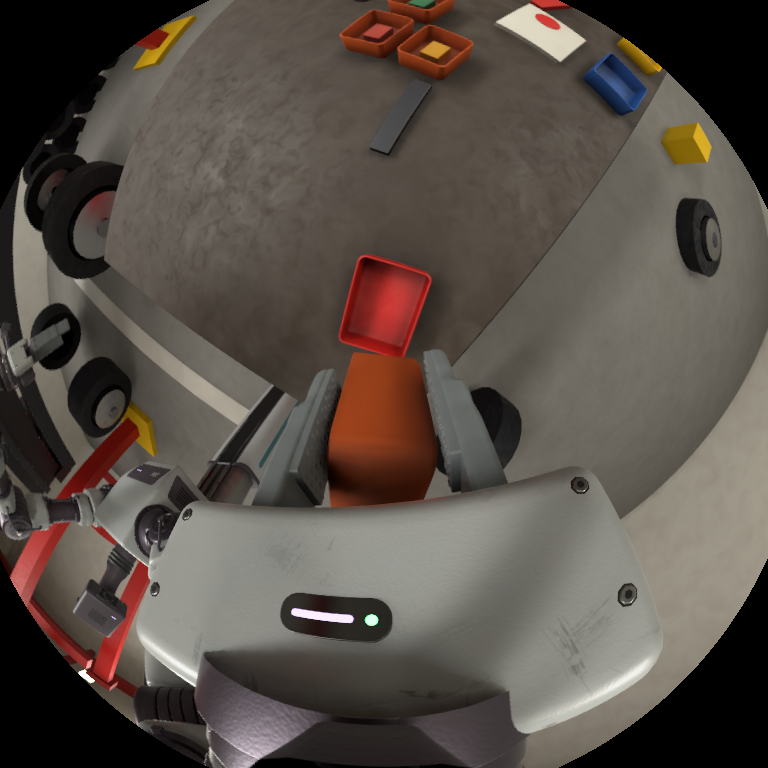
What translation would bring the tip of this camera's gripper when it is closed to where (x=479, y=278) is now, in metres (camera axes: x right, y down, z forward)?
(0.142, -0.147, 0.189)

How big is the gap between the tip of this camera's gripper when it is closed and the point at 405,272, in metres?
0.250

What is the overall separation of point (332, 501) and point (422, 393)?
0.225 ft

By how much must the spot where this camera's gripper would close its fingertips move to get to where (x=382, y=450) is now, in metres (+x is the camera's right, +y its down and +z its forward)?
(0.000, 0.034, -0.053)

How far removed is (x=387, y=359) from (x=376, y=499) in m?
0.084

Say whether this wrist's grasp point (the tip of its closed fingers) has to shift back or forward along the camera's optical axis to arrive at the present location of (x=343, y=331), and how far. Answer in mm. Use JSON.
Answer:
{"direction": "forward", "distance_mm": 225}

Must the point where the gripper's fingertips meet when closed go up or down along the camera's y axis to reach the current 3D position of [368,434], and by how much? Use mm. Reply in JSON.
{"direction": "down", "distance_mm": 29}

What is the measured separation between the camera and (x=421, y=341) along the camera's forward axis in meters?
0.397

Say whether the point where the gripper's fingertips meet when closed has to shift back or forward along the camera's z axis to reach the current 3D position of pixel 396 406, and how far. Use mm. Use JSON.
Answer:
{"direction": "back", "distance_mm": 31}

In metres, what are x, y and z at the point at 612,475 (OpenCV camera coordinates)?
(2.489, 0.997, 1.843)

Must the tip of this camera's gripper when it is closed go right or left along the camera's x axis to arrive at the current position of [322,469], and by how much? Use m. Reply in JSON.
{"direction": "left", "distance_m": 0.024}

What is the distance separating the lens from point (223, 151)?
0.240m

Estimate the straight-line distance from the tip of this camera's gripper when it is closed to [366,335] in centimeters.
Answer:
26.1

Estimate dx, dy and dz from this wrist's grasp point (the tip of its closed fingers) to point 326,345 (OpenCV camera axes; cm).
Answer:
(-9.6, -5.6, 27.1)

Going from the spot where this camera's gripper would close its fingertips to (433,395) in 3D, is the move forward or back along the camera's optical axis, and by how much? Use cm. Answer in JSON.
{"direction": "back", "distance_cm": 4.2}

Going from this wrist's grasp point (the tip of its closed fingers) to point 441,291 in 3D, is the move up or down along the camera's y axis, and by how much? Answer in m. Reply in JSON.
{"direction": "up", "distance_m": 0.128}

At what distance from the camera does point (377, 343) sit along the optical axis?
15.32 inches

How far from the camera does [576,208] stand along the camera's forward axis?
0.810 ft

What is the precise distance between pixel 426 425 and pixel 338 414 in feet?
0.122

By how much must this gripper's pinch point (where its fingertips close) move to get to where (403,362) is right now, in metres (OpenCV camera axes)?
(0.013, -0.004, 0.009)
